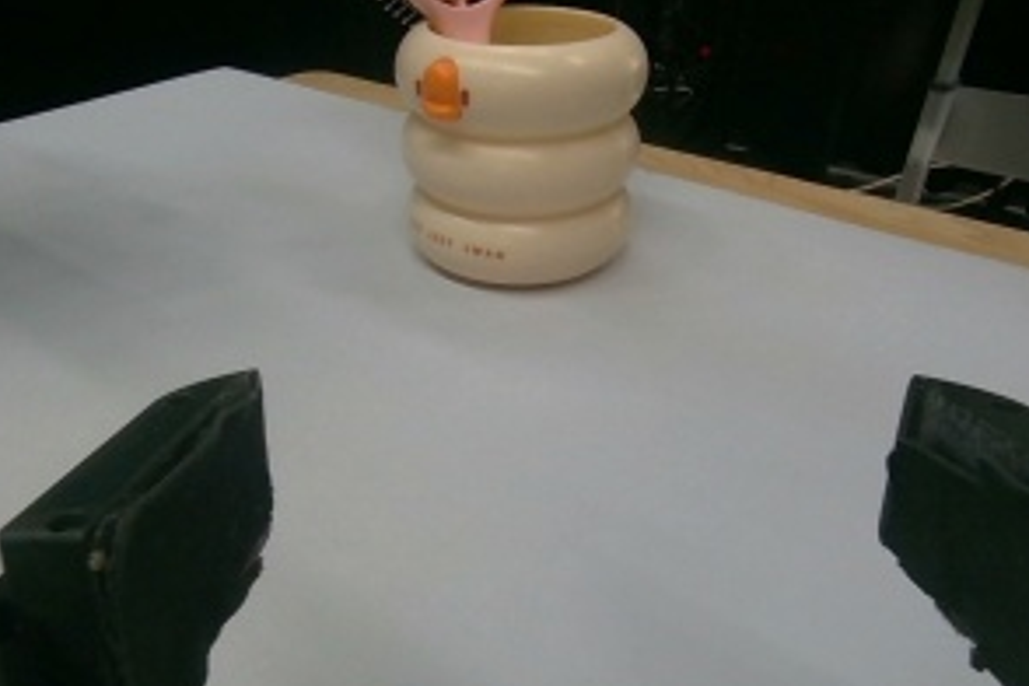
the cup breadth = 97 mm.
the cup camera range = 292 mm.
